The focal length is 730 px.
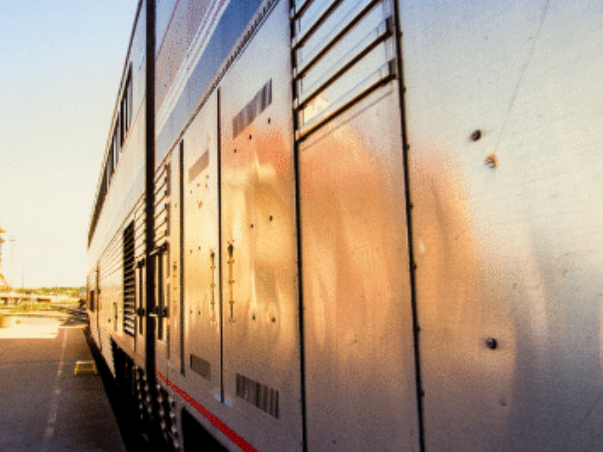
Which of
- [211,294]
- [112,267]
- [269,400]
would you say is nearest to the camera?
[269,400]

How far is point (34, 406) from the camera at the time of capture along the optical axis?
1085 cm

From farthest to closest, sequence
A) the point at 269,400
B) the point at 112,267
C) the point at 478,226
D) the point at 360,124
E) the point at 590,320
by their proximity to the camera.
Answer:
the point at 112,267 → the point at 269,400 → the point at 360,124 → the point at 478,226 → the point at 590,320

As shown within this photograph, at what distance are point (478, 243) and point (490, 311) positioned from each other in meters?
0.14

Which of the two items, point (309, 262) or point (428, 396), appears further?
point (309, 262)

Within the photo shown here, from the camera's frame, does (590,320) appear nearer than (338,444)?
Yes

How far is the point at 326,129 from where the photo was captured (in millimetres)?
2303

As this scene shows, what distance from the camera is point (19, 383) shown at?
45.2ft

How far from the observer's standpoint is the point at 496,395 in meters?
1.48

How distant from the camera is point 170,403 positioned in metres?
5.41

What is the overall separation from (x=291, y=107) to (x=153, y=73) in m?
4.28

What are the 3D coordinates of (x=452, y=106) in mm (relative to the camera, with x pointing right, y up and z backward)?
(337, 270, -1606)

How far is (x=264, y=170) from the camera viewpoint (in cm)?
296

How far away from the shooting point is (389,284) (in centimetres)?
189

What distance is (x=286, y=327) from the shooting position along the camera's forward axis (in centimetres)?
267

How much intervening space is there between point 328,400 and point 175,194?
3.03 metres

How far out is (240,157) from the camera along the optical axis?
3327 millimetres

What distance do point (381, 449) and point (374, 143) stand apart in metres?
0.80

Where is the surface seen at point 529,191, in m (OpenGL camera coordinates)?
(0.42, 0.07, -1.36)

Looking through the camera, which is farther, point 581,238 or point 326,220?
point 326,220

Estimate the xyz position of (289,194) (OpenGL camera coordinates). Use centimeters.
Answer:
(-4, 12, -264)

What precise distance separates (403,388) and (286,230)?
97cm

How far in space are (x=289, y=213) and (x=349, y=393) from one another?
2.43ft
